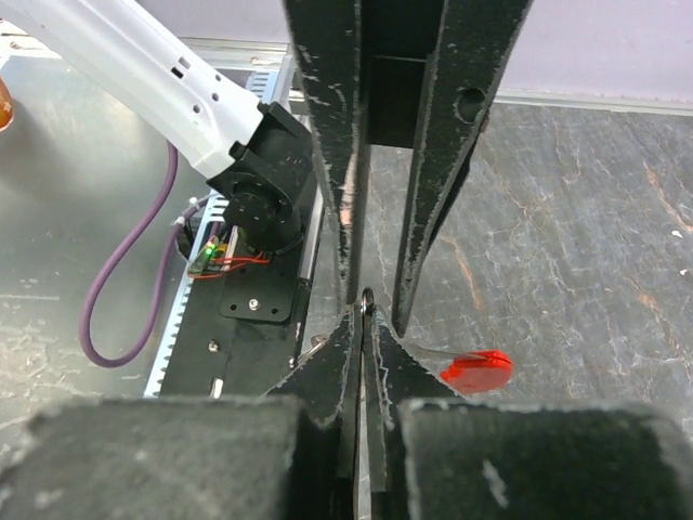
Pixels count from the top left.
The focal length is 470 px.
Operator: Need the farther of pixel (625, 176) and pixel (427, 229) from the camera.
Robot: Pixel (625, 176).
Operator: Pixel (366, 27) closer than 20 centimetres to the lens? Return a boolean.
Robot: True
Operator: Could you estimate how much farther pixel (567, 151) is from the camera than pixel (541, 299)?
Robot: ~9.2 centimetres.
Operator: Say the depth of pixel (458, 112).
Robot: ~12.8 centimetres.
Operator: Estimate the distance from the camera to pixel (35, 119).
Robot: ~59.6 centimetres.
